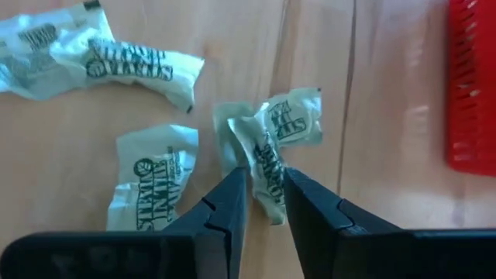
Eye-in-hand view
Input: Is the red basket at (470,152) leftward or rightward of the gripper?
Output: right
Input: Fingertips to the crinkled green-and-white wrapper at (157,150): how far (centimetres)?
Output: 5.0
